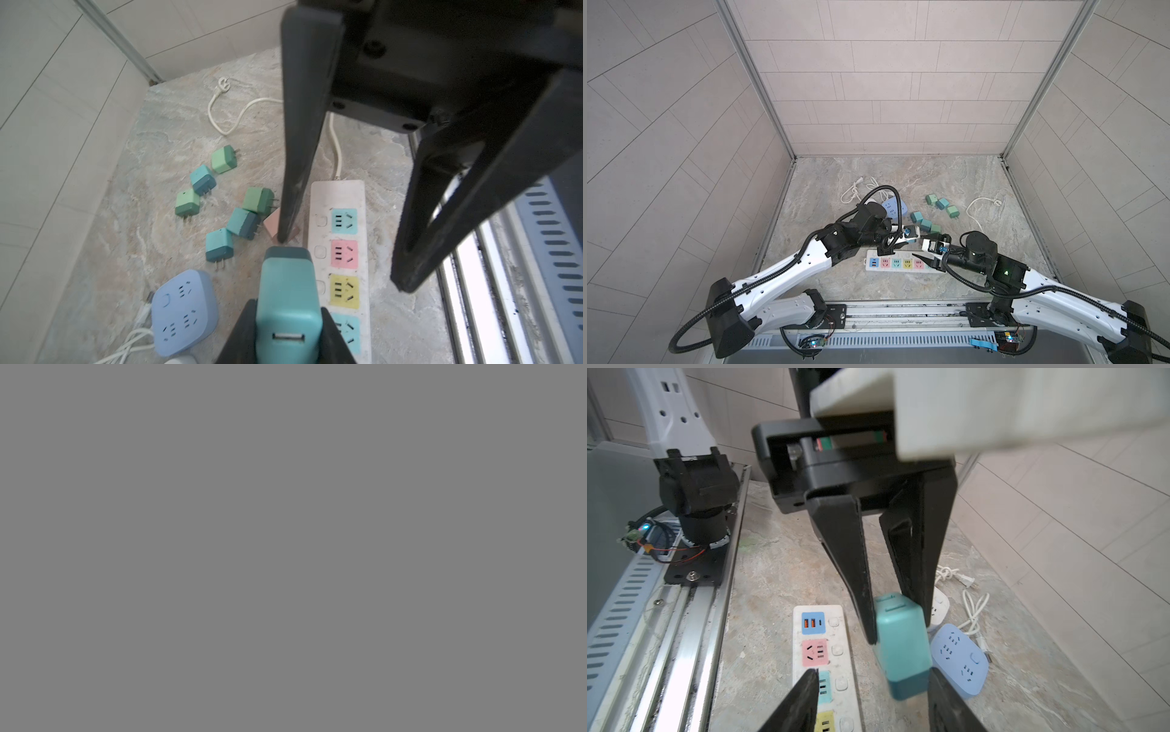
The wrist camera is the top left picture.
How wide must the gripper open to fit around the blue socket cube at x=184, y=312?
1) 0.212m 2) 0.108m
2)
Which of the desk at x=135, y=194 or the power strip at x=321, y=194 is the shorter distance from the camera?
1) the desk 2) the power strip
2)
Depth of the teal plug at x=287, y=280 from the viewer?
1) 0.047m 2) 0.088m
2)
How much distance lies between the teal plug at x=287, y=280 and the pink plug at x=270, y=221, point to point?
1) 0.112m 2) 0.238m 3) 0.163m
2)
